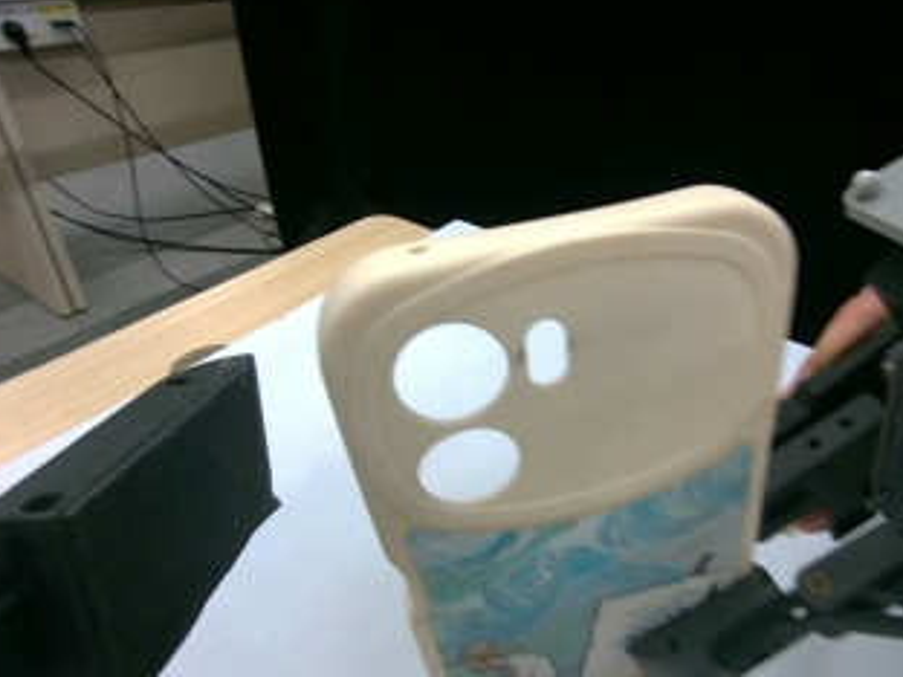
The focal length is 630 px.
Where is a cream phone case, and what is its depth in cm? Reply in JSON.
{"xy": [557, 542], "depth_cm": 13.0}
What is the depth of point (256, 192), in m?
2.011
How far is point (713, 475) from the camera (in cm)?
13.2
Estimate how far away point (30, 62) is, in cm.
124.7
